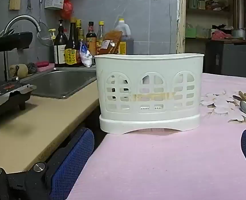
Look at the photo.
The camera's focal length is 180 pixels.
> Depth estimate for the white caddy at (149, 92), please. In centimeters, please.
Roughly 26.8 centimeters
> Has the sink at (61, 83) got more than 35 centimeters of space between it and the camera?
Yes
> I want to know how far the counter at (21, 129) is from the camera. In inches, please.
Roughly 11.8 inches
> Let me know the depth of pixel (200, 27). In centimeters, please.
Roughly 195.2 centimeters
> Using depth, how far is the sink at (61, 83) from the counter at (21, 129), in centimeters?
Roughly 57.8 centimeters
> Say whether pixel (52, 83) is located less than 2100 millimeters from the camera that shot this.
Yes
